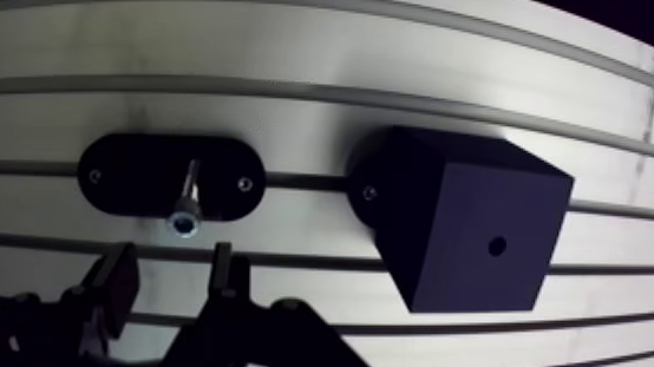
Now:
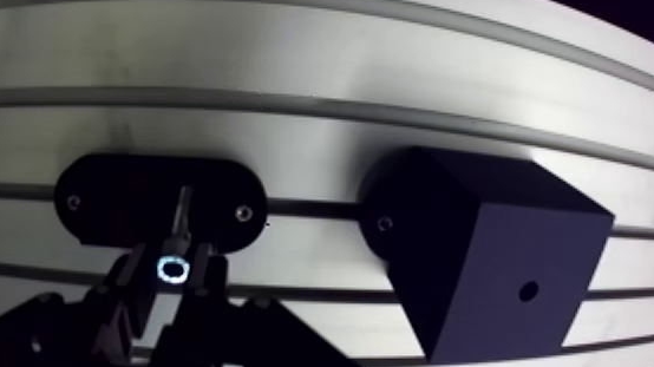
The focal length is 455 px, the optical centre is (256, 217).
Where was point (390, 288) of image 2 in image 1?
[377, 255]
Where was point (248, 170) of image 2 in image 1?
[249, 147]
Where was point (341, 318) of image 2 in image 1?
[335, 285]
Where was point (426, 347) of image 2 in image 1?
[408, 299]
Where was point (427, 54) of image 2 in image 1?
[405, 45]
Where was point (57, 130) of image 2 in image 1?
[81, 113]
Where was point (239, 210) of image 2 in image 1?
[240, 182]
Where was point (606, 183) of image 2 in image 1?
[579, 161]
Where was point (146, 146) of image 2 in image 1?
[160, 127]
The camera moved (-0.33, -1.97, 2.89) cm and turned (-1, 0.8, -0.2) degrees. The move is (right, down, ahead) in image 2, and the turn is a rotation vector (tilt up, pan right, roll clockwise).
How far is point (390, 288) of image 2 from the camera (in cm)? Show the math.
Same point in image 1: (377, 255)
Lens distortion: small
With the camera's turn undone = (377, 255) rotated by (1, -0.8, 0.2) degrees = (370, 247)
Parallax in y = 247 - 288 = -41 px
Pixels from centre = 247 - 217 = 30 px
Depth = (focal length · move down - pixels from centre · move ahead) / parallax = (455 · (-1.97) - 30 · 2.89) / (-41) = (-896.35 - 86.7) / (-41) = -983.05 / (-41) = 24.0 cm
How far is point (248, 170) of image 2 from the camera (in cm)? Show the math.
Same point in image 1: (249, 147)
Lens distortion: small
With the camera's turn undone = (249, 147) rotated by (1, -0.8, 0.2) degrees = (243, 139)
Parallax in y = 139 - 170 = -31 px
Pixels from centre = 139 - 217 = -78 px
Depth = (focal length · move down - pixels from centre · move ahead) / parallax = (455 · (-1.97) - (-78) · 2.89) / (-31) = (-896.35 - (-225.42)) / (-31) = -670.93 / (-31) = 21.6 cm
